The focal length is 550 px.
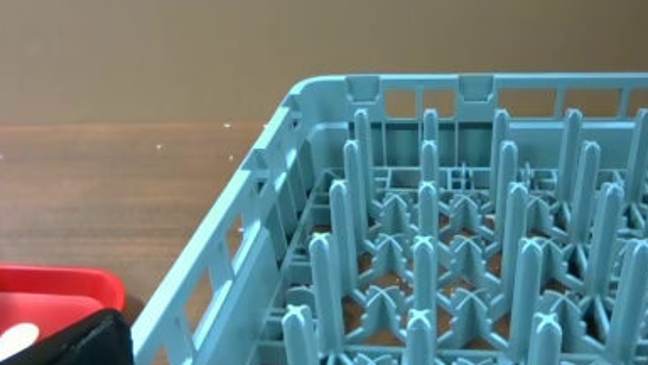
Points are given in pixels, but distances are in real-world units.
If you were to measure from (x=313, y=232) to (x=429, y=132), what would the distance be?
0.118 meters

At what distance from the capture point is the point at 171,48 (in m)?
0.635

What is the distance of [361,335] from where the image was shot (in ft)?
1.090

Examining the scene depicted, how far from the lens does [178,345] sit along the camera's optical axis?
0.253m

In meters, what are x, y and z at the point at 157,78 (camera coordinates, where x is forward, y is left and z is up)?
(0.658, 0.191, 0.122)

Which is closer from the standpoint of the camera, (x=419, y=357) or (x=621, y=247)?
(x=419, y=357)

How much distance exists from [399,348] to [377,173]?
20.0 centimetres

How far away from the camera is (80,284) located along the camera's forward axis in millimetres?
406

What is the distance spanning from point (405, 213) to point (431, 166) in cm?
4.0

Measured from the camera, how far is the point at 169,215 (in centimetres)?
49.5

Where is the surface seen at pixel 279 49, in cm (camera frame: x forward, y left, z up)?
(61.2, 4.8, 14.8)

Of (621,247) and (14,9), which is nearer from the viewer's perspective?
(621,247)

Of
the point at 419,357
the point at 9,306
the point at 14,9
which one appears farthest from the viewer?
the point at 14,9

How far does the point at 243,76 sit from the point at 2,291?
321 millimetres

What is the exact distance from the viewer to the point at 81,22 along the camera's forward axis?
639mm

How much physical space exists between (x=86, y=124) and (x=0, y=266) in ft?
1.011

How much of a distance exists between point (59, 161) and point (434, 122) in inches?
16.30

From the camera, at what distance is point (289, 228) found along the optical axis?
0.402m

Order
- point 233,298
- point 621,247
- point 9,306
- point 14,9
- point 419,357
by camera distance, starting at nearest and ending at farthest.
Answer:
1. point 419,357
2. point 233,298
3. point 621,247
4. point 9,306
5. point 14,9

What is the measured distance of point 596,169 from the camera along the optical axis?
0.366m

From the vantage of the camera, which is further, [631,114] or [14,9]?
[14,9]

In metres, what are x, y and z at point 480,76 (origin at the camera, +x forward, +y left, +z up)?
(0.430, -0.128, 0.086)

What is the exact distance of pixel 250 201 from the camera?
13.48 inches
